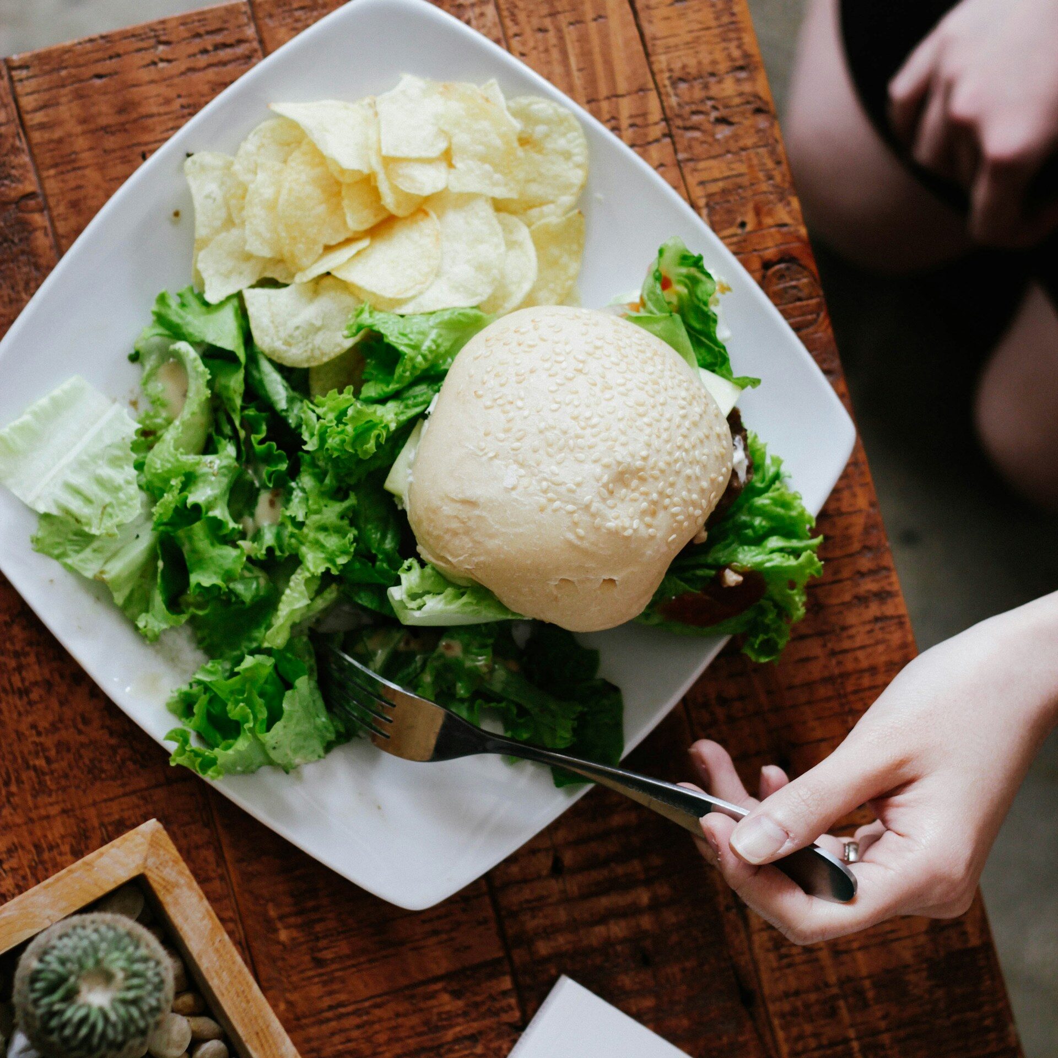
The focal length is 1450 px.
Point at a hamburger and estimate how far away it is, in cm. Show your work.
Location: (566, 464)
Edges: (474, 582), (664, 344)
Apparent span = √((664 − 474)² + (582 − 344)²) = 305 px
Real span ≈ 9.8 cm
Depth = focal length × real span ÷ apparent span = 1450 × 9.8 ÷ 305 = 46.6 cm
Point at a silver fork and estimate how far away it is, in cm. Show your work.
Location: (462, 739)
Edges: (322, 679), (855, 878)
Apparent span = √((855 − 322)² + (878 − 679)²) = 569 px
Real span ≈ 19.5 cm
Depth = focal length × real span ÷ apparent span = 1450 × 19.5 ÷ 569 = 49.7 cm
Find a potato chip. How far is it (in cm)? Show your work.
Location: (309, 208)
Edges: (307, 266), (310, 141)
Apparent span = √((310 − 307)² + (266 − 141)²) = 125 px
Real span ≈ 4.3 cm
Depth = focal length × real span ÷ apparent span = 1450 × 4.3 ÷ 125 = 49.9 cm
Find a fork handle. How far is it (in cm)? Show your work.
Location: (692, 811)
Edges: (492, 735), (854, 885)
Apparent span = √((854 − 492)² + (885 − 735)²) = 392 px
Real span ≈ 13.0 cm
Depth = focal length × real span ÷ apparent span = 1450 × 13.0 ÷ 392 = 48.1 cm
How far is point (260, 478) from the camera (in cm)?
49.9
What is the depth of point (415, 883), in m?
0.512
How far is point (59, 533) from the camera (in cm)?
49.3
